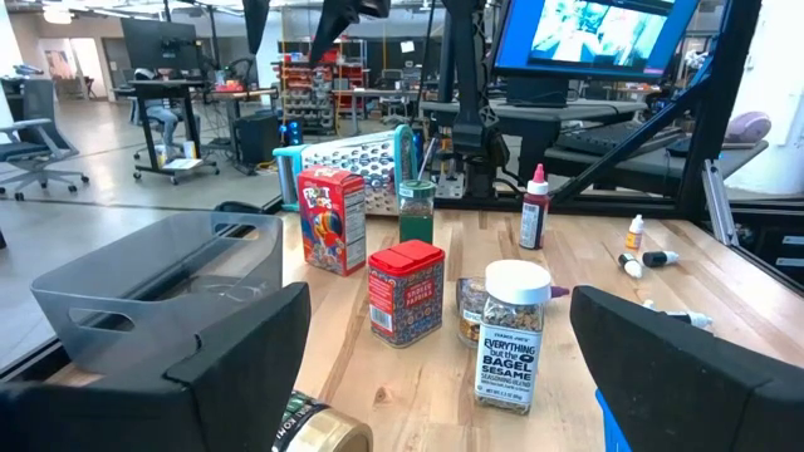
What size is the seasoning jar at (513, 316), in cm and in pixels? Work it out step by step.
Actual size ~ 12.3 cm
Endpoints: (504, 408), (520, 262)
Size in pixels = sqrt((520 - 504)**2 + (408 - 262)**2) = 147 px
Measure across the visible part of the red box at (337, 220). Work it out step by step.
Actual size ~ 8.6 cm
Endpoints: (302, 222), (364, 220)
Size in pixels = sqrt((364 - 302)**2 + (222 - 220)**2) = 62 px
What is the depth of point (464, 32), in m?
0.627
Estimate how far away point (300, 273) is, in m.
0.529
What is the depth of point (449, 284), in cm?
52.9
